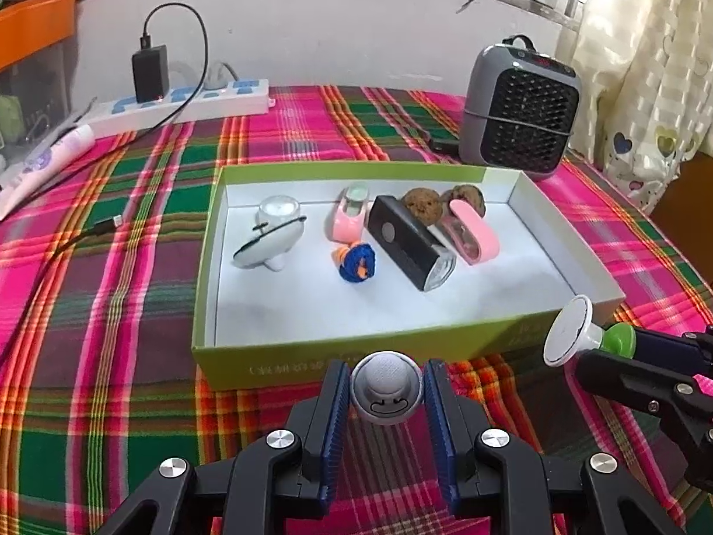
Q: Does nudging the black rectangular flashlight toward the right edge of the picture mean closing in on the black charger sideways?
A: no
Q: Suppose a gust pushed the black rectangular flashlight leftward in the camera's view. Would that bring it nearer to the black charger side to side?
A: yes
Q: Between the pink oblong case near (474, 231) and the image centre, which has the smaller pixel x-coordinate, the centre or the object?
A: the centre
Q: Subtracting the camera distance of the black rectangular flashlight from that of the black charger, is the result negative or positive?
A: positive
